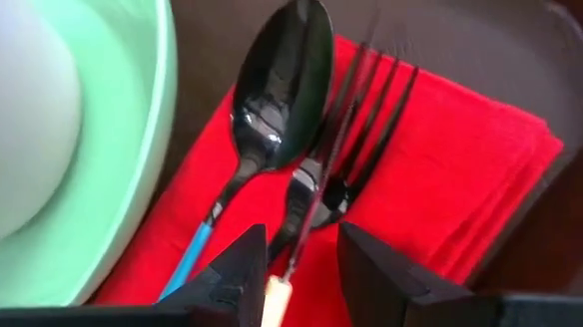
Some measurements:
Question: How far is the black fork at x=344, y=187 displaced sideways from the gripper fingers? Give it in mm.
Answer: right by 17 millimeters

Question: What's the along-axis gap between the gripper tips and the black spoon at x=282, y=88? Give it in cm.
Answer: about 2.8 centimeters

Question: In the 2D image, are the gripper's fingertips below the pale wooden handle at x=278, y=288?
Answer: no

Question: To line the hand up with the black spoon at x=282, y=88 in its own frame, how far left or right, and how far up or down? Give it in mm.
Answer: left by 6 millimeters and up by 46 millimeters

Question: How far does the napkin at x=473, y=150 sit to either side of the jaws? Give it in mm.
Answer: right by 55 millimeters

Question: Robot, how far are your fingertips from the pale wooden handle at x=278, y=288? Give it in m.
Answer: about 0.023 meters

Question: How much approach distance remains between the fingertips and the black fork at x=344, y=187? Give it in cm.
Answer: about 1.5 centimeters

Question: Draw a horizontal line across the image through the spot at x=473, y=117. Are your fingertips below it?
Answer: yes

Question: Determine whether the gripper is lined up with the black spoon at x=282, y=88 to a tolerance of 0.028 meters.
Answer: no

